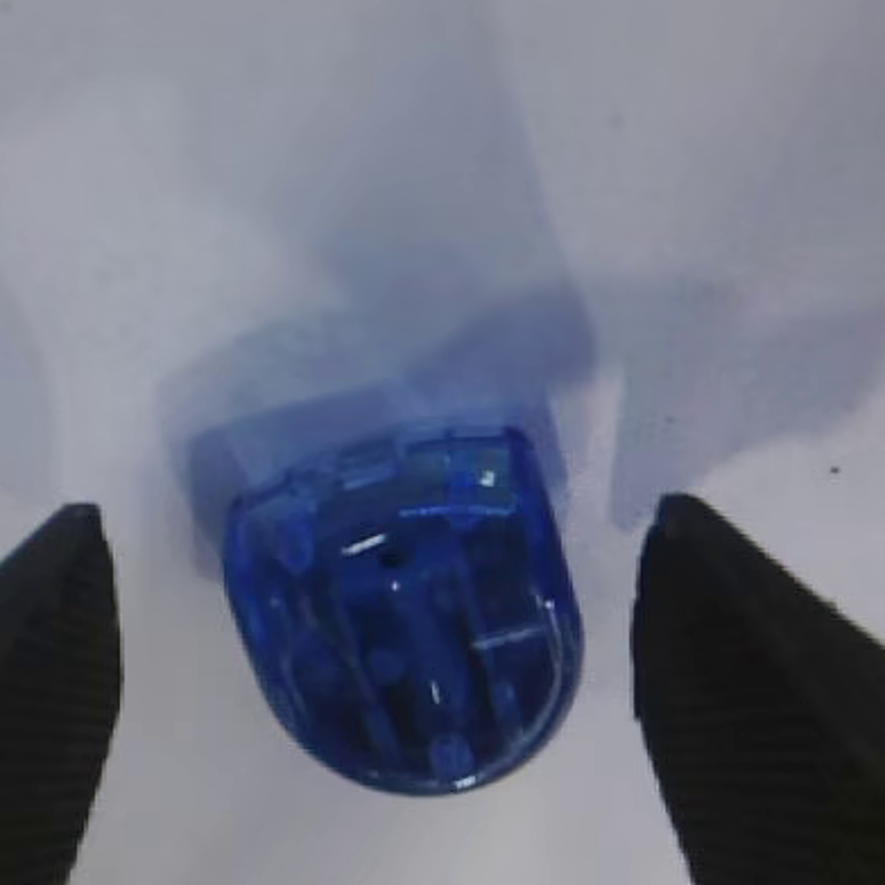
**Question:** How wide must the gripper open to fit around the blue sharpener at [401, 600]? A rough figure will do.
**Answer:** About 4 cm, judging by the image.

